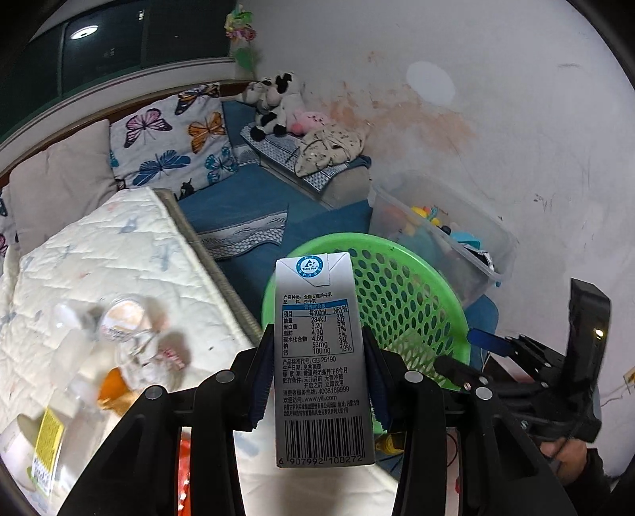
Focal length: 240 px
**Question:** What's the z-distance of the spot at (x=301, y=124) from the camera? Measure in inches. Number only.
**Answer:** 37.6

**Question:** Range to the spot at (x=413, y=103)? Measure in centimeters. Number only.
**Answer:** 67.8

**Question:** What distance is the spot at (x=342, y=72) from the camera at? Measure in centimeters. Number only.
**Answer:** 80.7

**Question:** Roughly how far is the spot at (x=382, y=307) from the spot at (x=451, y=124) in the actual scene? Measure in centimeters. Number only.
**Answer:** 66.9

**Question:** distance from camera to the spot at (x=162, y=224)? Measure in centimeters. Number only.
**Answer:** 33.1

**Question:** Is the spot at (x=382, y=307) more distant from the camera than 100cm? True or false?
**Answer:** False.

